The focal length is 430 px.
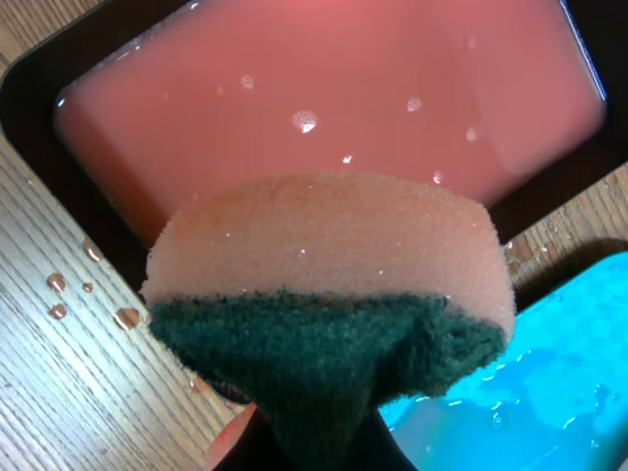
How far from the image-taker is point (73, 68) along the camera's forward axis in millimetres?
191

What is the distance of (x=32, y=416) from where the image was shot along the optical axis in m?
0.236

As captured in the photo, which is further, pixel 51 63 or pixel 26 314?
pixel 26 314

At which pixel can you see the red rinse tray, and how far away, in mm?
(26, 106), 182 mm

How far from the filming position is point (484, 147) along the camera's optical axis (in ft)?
0.772

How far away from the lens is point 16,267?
0.221 meters

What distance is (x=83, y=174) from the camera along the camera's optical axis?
20.7 centimetres

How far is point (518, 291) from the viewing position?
26.2cm

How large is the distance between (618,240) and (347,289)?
0.276m

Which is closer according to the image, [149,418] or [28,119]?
[28,119]

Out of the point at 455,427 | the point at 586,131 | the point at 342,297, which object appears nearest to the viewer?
the point at 342,297

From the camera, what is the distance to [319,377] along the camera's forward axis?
0.062m

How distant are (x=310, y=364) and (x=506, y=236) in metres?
0.183

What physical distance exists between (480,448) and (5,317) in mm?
295

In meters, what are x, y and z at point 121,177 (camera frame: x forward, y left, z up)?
(0.214, 0.097, 0.029)

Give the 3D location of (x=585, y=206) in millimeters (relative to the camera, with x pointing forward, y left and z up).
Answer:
(257, -166, 18)

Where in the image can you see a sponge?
[327, 274]

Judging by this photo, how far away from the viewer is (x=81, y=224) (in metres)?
0.181

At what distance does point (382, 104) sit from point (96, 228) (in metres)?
0.153
